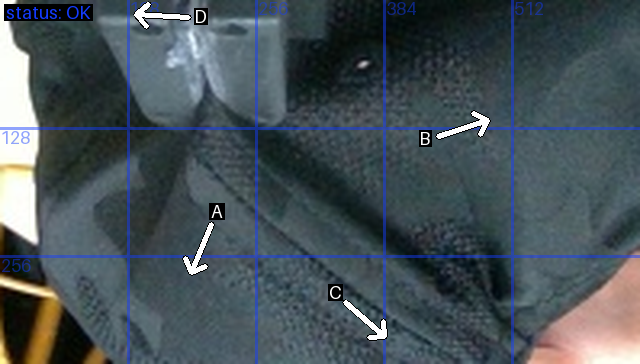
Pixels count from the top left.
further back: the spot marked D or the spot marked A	The spot marked A
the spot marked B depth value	10.3 cm
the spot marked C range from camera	12.6 cm
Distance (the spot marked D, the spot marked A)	5.9 cm
